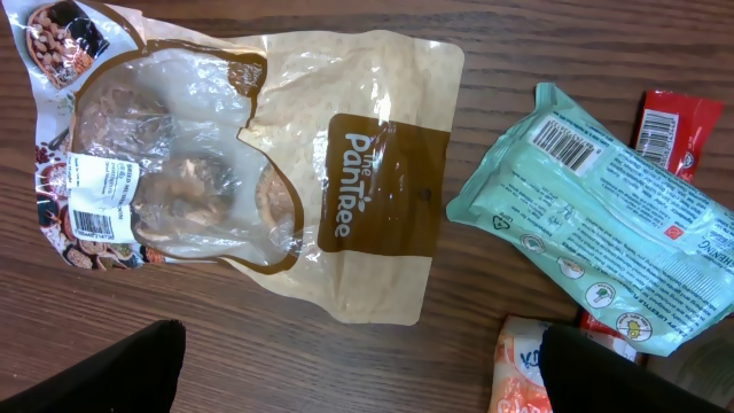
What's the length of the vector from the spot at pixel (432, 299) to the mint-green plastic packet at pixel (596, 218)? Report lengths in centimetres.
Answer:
Estimated: 9.4 cm.
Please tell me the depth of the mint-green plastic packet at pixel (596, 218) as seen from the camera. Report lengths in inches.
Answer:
Maybe 6.7 in.
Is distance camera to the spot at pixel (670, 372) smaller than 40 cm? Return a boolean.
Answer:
true
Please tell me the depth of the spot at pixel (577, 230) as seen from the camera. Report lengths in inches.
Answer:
Around 6.8 in.
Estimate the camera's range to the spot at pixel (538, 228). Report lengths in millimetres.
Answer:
178 mm.
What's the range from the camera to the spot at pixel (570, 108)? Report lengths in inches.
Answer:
Maybe 6.8 in.
